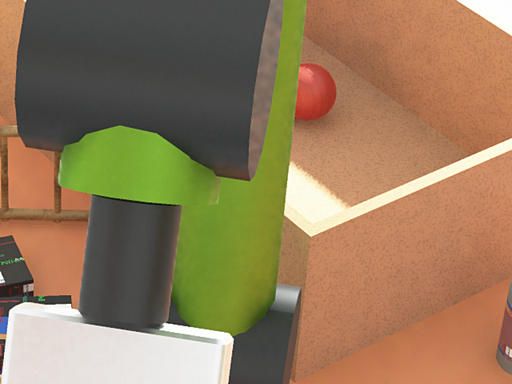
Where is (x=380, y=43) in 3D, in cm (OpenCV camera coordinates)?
(14.0, -16.7, 201.9)

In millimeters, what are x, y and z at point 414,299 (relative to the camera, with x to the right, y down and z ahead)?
(150, 102, 1704)

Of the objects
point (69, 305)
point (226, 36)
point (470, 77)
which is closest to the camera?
point (226, 36)

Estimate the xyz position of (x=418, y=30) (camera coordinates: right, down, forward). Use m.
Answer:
(0.177, -0.175, 1.958)

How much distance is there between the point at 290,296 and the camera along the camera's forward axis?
1.43m

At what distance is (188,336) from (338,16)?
46.41 inches

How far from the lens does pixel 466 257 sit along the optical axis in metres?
1.72

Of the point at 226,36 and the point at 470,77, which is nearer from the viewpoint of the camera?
the point at 226,36

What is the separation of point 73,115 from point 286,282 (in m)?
0.73

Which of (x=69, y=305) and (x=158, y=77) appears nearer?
(x=158, y=77)

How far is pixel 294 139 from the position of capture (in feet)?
6.42

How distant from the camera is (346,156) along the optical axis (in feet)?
6.36

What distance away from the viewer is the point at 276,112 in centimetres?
130.3

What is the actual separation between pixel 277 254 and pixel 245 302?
0.04m

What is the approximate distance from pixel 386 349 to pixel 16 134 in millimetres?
413

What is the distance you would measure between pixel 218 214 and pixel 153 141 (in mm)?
450

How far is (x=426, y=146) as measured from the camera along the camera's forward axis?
196.5 cm

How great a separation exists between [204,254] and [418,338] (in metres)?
0.41

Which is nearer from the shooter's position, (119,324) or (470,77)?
(119,324)

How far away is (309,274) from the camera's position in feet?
5.17

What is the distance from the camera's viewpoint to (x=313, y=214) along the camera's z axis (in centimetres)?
185.1

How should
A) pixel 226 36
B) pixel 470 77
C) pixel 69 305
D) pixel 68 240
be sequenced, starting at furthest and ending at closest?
pixel 470 77
pixel 68 240
pixel 69 305
pixel 226 36

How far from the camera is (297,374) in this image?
5.397 feet
